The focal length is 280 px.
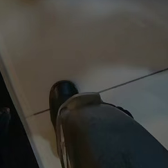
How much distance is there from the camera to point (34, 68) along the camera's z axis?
0.596 m

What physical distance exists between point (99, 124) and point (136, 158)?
61mm

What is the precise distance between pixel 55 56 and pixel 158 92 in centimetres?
25.2

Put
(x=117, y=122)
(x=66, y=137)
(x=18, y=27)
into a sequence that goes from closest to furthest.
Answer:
(x=117, y=122) < (x=66, y=137) < (x=18, y=27)

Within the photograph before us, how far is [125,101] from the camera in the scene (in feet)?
2.093

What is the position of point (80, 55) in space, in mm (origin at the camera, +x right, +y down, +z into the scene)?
(-7, -62, 607)

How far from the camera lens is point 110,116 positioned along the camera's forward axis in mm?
238

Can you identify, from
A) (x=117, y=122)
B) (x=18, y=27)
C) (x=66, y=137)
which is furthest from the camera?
(x=18, y=27)

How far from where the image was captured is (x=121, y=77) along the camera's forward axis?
628 mm

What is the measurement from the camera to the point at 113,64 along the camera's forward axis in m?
0.620

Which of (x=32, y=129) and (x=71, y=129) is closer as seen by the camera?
(x=71, y=129)

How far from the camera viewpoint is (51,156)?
24.82 inches

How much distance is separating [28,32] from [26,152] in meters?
0.264

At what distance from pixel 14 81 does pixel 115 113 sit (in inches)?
15.34

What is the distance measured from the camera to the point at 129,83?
0.632m

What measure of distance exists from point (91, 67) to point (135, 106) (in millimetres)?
139

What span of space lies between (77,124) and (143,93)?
0.418 meters

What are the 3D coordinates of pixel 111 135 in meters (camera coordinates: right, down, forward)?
(0.019, 0.036, 0.192)

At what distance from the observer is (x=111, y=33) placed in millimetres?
609

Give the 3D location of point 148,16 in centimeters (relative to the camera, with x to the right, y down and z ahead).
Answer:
(14.1, -14.9, 61.3)

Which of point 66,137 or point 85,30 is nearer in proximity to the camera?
point 66,137

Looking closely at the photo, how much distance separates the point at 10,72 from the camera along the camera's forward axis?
23.21 inches

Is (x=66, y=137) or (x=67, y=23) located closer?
(x=66, y=137)
